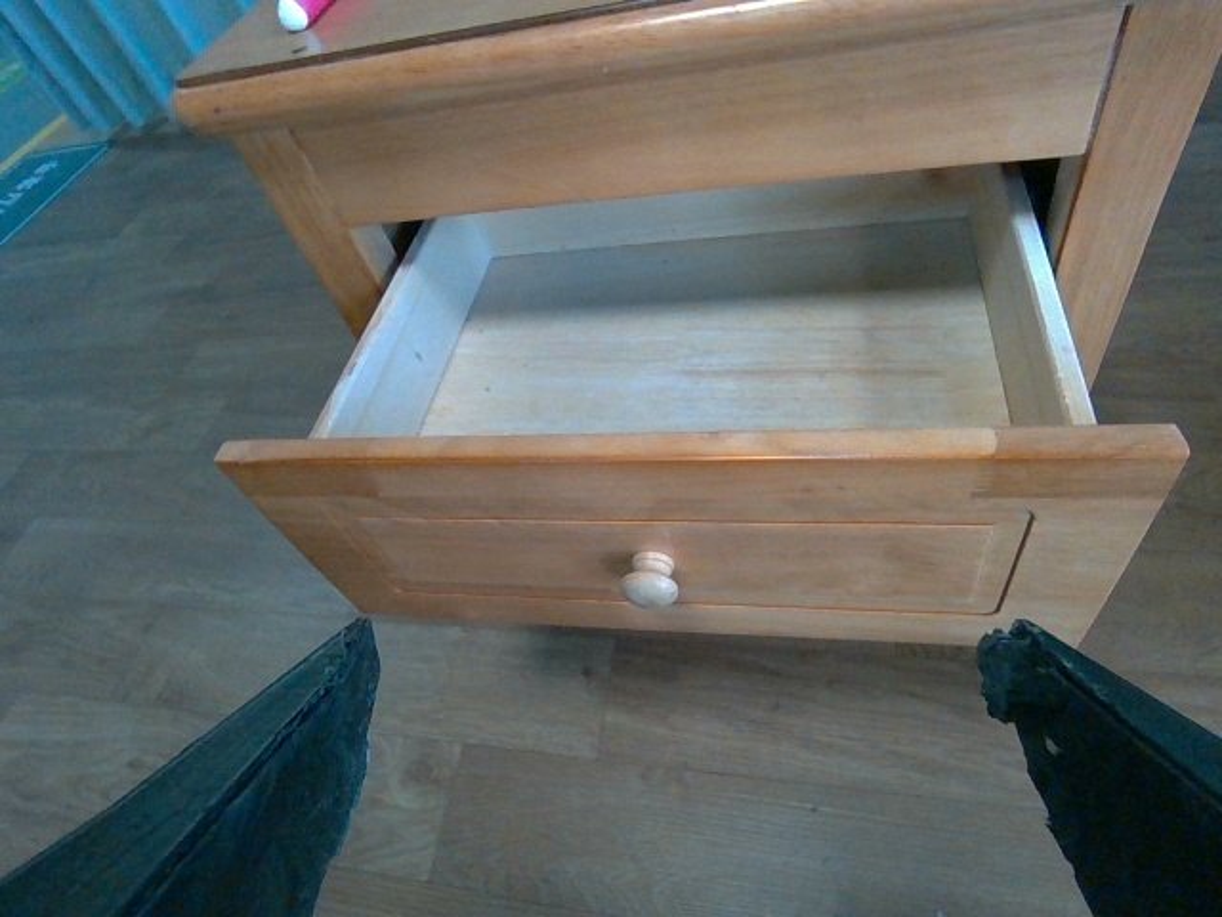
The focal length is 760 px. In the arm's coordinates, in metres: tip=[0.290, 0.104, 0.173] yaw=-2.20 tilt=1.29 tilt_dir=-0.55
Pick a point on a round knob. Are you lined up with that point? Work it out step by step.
Round knob: pixel (646, 587)
Spot straight below the gripper: below the picture
Offset right in the picture ≈ -0.037 m
Offset up in the picture ≈ 0.130 m
Picture right, in the arm's axes = (cos(yaw), sin(yaw)) = (cos(-2.20), sin(-2.20)) = (-0.589, -0.808)
Picture up, in the arm's axes = (-sin(yaw), cos(yaw)) = (0.808, -0.589)
Move = offset right × picture right + offset up × picture up = -0.037 × (-0.589, -0.808) + 0.130 × (0.808, -0.589) = (0.127, -0.047) m
Goal = tip + move = (0.290, 0.104) + (0.127, -0.047) = (0.417, 0.057) m
Distance to move = √(0.127² + (-0.047)²) = 0.135 m
Lined up (within 0.02 m)? 0.135 ≥ 0.02, so no
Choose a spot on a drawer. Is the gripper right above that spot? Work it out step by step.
Drawer: pixel (804, 396)
Spot straight below the gripper: below the picture
Offset right in the picture ≈ 0.049 m
Offset up in the picture ≈ 0.269 m
Picture right, in the arm's axes = (cos(yaw), sin(yaw)) = (cos(-2.20), sin(-2.20)) = (-0.589, -0.808)
Picture up, in the arm's axes = (-sin(yaw), cos(yaw)) = (0.808, -0.589)
Move = offset right × picture right + offset up × picture up = 0.049 × (-0.589, -0.808) + 0.269 × (0.808, -0.589) = (0.188, -0.198) m
Goal = tip + move = (0.290, 0.104) + (0.188, -0.198) = (0.478, -0.094) m
Distance to move = √(0.188² + (-0.198)²) = 0.273 m
Lined up (within 0.02 m)? 0.273 ≥ 0.02, so no
